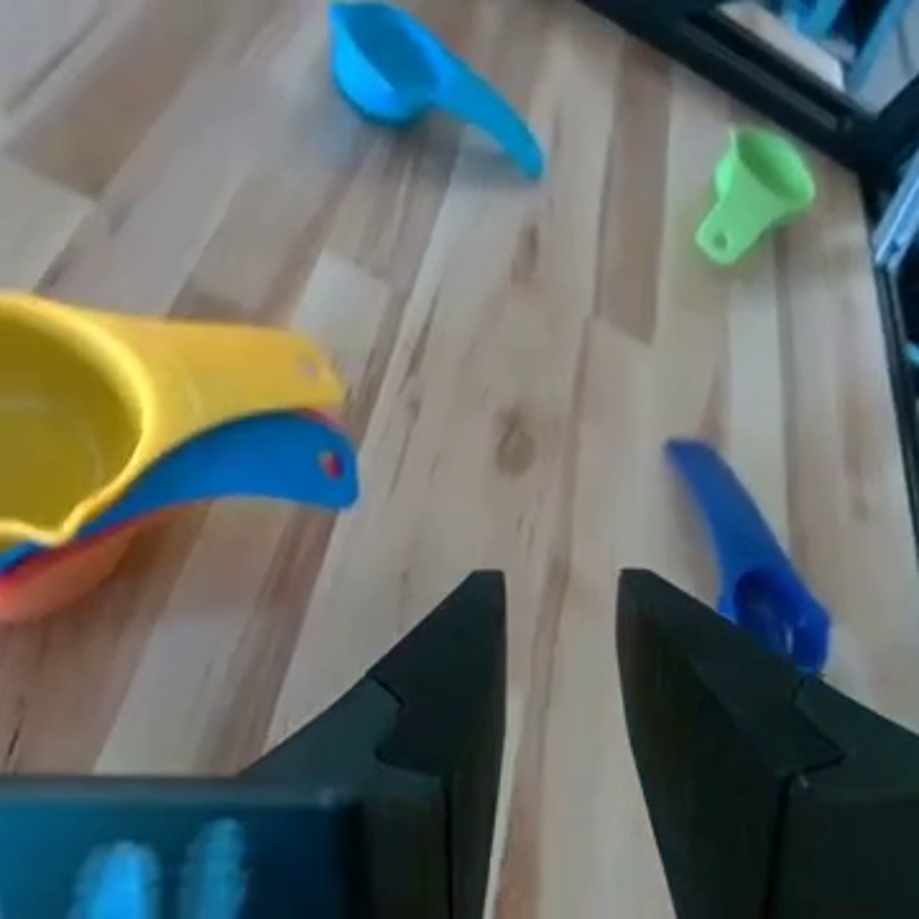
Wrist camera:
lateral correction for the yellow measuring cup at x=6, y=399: left
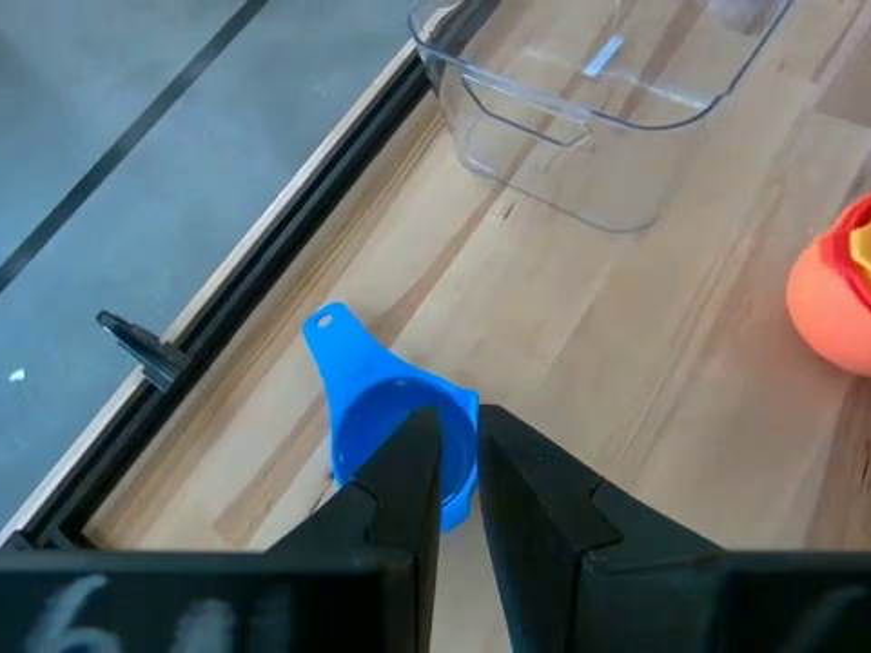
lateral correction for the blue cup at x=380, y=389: left
